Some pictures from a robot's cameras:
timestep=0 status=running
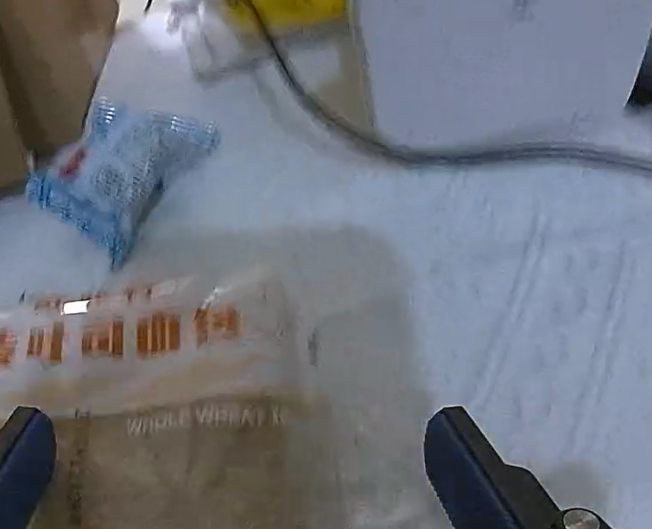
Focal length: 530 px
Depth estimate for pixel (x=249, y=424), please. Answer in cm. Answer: 11.4 cm.
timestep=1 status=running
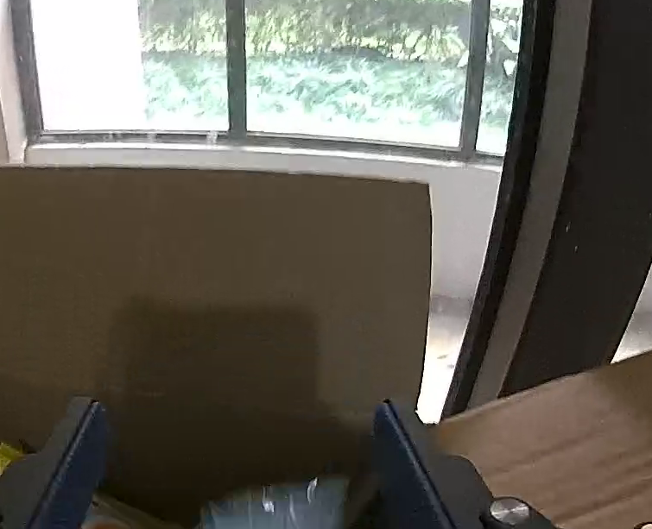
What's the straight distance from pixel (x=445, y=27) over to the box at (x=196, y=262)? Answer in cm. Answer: 151.2 cm.
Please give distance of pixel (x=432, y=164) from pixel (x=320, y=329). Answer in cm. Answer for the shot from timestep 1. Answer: 147.5 cm.
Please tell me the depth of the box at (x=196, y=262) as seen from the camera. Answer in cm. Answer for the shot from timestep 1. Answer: 24.9 cm.
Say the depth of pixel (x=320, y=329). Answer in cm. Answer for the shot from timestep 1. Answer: 24.6 cm.
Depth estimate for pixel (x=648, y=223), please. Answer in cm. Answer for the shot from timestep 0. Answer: 15.9 cm.
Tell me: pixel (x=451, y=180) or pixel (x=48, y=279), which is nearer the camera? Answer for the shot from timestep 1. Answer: Pixel (x=48, y=279).
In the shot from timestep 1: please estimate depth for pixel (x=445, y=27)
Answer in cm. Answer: 150.0 cm.
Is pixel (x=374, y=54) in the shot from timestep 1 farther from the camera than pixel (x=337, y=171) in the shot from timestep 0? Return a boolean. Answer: True
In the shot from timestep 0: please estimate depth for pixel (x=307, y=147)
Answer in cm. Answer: 21.9 cm.
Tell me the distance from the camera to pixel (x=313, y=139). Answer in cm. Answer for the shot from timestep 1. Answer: 169.8 cm.
